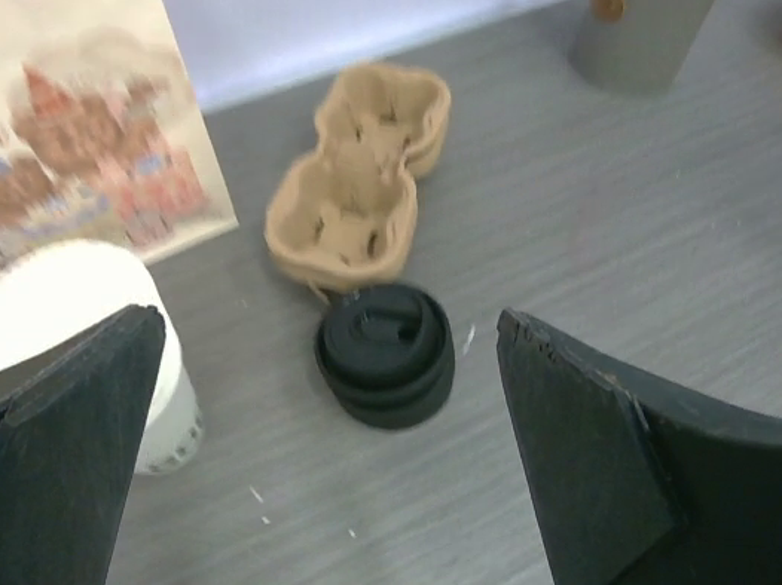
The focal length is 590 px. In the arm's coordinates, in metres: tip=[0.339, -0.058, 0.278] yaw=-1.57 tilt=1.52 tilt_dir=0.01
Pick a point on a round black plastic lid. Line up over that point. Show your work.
Round black plastic lid: at (384, 339)
Where the gripper would land: (360, 533)
Error right in the picture ≈ 0.019 m
Error up in the picture ≈ 0.100 m
Picture right, in the arm's axes = (cos(yaw), sin(yaw)) = (cos(-1.57), sin(-1.57)) = (0.001, -1.000)
Picture up, in the arm's axes = (-sin(yaw), cos(yaw)) = (1.000, 0.001)
Move = error right × picture right + error up × picture up = 0.019 × (0.001, -1.000) + 0.100 × (1.000, 0.001) = (0.100, -0.019) m
New position = tip + move = (0.339, -0.058) + (0.100, -0.019) = (0.439, -0.077) m
Length of the move = √(0.100² + (-0.019)²) = 0.102 m
Lined up before moving (within 0.02 m)? 0.102 ≥ 0.02, so no
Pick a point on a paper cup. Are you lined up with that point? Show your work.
Paper cup: at (66, 287)
Where the gripper would land: (360, 533)
Error right in the picture ≈ -0.143 m
Error up in the picture ≈ 0.088 m
Picture right, in the arm's axes = (cos(yaw), sin(yaw)) = (cos(-1.57), sin(-1.57)) = (0.001, -1.000)
Picture up, in the arm's axes = (-sin(yaw), cos(yaw)) = (1.000, 0.001)
Move = error right × picture right + error up × picture up = -0.143 × (0.001, -1.000) + 0.088 × (1.000, 0.001) = (0.088, 0.143) m
New position = tip + move = (0.339, -0.058) + (0.088, 0.143) = (0.427, 0.085) m
Length of the move = √(0.088² + 0.143²) = 0.168 m
Lined up (within 0.02 m)? 0.168 ≥ 0.02, so no
